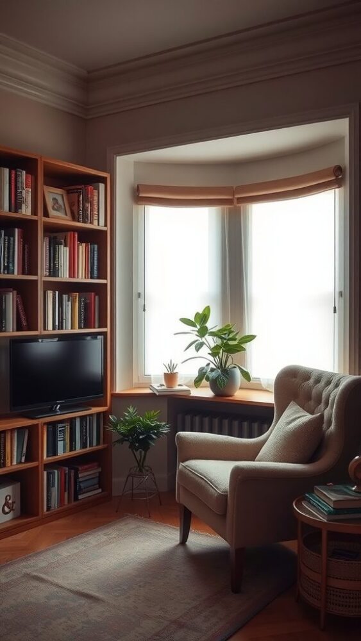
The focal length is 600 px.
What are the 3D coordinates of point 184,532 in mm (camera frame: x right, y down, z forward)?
(25, 1181, 3318)

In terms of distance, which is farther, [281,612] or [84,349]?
[84,349]

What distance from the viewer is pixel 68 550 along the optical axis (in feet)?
10.6

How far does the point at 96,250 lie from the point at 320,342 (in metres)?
1.66

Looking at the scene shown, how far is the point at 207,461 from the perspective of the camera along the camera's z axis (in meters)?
3.26

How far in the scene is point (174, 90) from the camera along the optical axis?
4.00 metres

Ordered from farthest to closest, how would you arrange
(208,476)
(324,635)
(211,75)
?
(211,75) → (208,476) → (324,635)

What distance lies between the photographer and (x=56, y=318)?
151 inches

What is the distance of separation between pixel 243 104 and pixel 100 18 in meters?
1.00

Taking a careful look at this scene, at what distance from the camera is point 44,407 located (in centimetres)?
382

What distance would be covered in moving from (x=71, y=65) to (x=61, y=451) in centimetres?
259

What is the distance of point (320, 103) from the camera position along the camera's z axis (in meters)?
3.49

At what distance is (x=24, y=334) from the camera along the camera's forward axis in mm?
3629

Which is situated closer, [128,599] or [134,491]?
[128,599]

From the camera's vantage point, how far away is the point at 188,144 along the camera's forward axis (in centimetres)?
400

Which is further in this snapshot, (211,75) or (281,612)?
(211,75)

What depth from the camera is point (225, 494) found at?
2.80 meters

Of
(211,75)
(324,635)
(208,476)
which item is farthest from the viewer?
(211,75)

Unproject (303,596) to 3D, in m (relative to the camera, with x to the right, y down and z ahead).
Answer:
(0.54, 1.21, 2.60)

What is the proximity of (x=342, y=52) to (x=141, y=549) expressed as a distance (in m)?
3.00

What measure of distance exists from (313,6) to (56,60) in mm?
1699

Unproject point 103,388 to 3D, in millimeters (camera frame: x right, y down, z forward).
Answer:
(-533, 469, 4125)

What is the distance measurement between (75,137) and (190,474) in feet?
8.52
